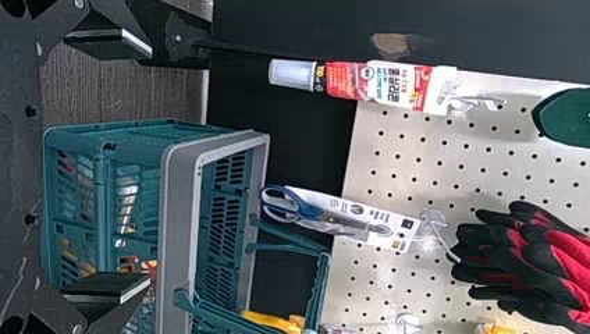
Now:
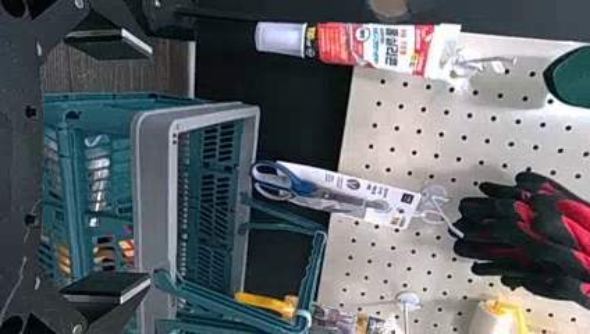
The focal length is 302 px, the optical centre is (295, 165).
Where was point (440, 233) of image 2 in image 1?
[438, 256]
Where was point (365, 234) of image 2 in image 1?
[367, 256]
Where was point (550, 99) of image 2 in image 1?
[540, 133]
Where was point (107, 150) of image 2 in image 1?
[137, 179]
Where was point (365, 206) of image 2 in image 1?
[367, 230]
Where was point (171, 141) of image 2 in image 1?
[197, 173]
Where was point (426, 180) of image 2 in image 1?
[425, 205]
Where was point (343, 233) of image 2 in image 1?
[346, 255]
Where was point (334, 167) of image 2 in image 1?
[339, 192]
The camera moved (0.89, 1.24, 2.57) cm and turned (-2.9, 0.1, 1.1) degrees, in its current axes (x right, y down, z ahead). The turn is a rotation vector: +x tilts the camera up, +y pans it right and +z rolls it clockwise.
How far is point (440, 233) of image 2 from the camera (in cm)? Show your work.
Match in image 1: (438, 256)
Lens distortion: small
With the camera's turn undone = (438, 256) rotated by (2.9, -0.1, -1.1) degrees = (437, 237)
Disparity in y = 237 - 233 = 4 px, too small to triangulate
Depth by eye ≈ 42.7 cm
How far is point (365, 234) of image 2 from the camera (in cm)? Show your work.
Match in image 1: (367, 256)
Lens distortion: small
With the camera's turn undone = (367, 256) rotated by (2.9, -0.1, -1.1) degrees = (367, 238)
Disparity in y = 238 - 234 = 4 px, too small to triangulate
Depth by eye ≈ 44.7 cm
